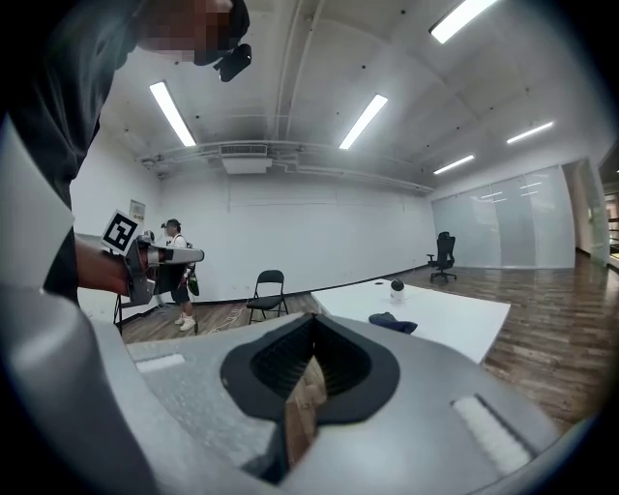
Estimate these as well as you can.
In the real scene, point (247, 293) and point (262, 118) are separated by 10.5 feet, point to point.
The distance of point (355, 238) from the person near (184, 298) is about 11.5 feet.
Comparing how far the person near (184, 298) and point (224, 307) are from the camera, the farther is point (224, 307).
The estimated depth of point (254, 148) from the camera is 6.7 feet.
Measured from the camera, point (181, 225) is 7.7 feet away.
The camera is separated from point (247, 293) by 8.9 feet.
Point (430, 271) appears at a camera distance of 11.6 feet.
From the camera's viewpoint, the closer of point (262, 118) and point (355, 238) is point (262, 118).
